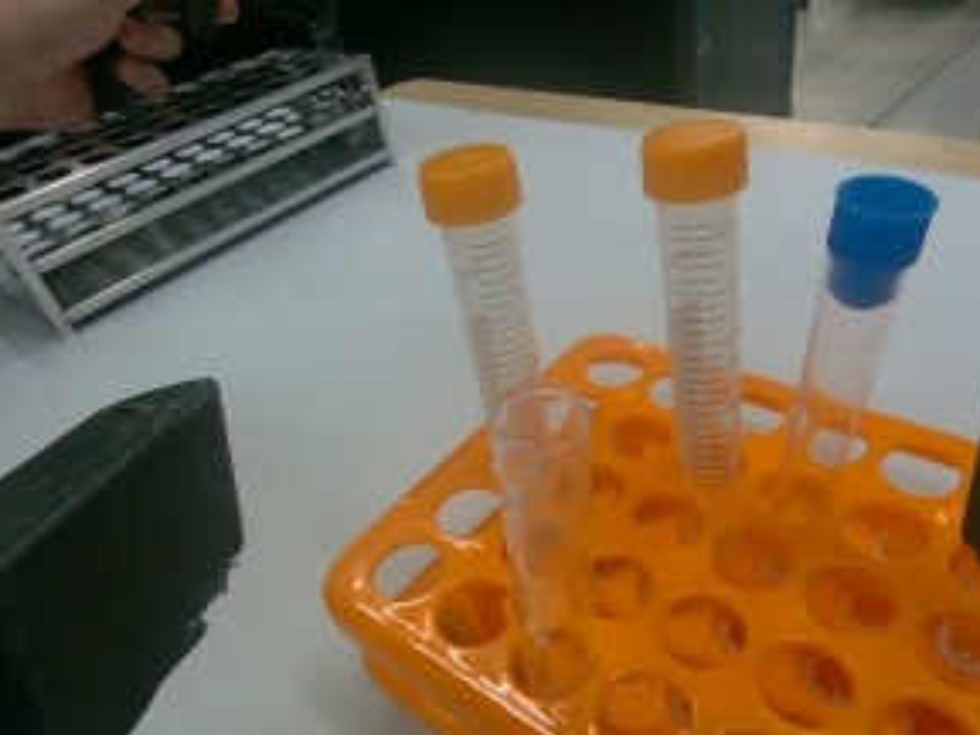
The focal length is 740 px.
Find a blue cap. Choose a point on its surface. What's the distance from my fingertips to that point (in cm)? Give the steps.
Where the fingertips would meet: pixel (605, 451), depth: about 11.2 cm
Blue cap: pixel (886, 205), depth: about 12.6 cm
Forward = object depth - fingertip depth = 12.6 - 11.2 = 1.4 cm
Right of the fingertips: about 4.9 cm
Down from the fingertips: about -4.1 cm
Distance = sqrt(forward^2 + right^2 + down^2) = sqrt(1.4^2 + 4.9^2 + (-4.1)^2) = 6.5 cm
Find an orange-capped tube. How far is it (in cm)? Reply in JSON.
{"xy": [695, 151], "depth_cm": 14.1}
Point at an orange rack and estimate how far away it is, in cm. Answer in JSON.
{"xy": [831, 682], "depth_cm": 14.7}
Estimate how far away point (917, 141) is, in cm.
48.4
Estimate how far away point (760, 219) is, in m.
0.387
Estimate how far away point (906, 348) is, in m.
0.289
